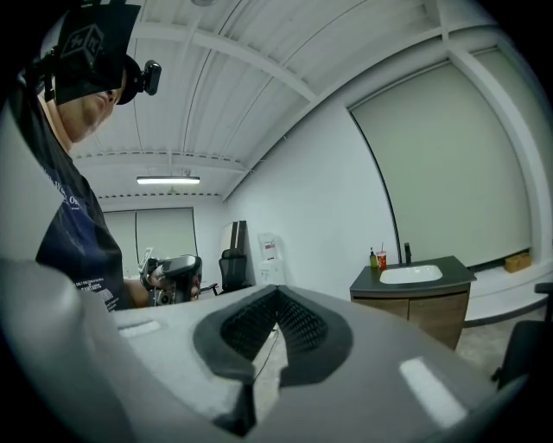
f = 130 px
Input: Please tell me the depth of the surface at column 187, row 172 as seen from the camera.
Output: 220 cm
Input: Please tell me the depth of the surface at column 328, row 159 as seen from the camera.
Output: 130 cm
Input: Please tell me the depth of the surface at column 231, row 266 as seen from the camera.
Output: 197 cm
